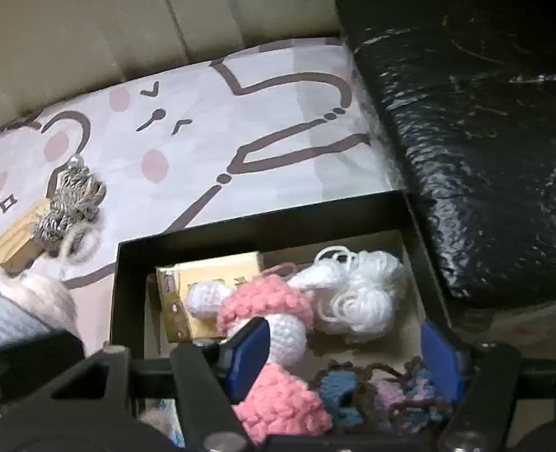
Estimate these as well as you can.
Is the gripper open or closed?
The gripper is open, with its two fingers spread well apart.
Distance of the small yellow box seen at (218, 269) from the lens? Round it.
11 inches
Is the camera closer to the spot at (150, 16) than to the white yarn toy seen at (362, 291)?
no
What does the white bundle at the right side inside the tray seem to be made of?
White yarn
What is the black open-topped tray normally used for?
It is normally used for holding and organizing small items.
